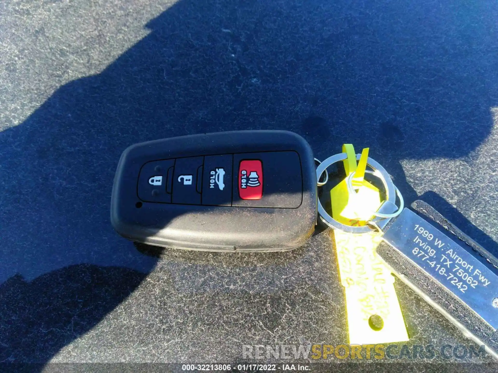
[request] what is distance of the yellow plastic tag at 364,262 to the camera
Tell me briefly.
[reply] Roughly 178 millimetres from the viewpoint.
[request] In this picture, how far from the camera is the car key fob at 218,192? Tell me briefly.
[reply] 162 millimetres.
[request] Let me know the depth of the metal key ring at 382,177. Tell me briefly.
[reply] Its depth is about 181 millimetres.
[request] depth of the red panic button at 250,180
Tell me briefly.
[reply] Approximately 162 millimetres.
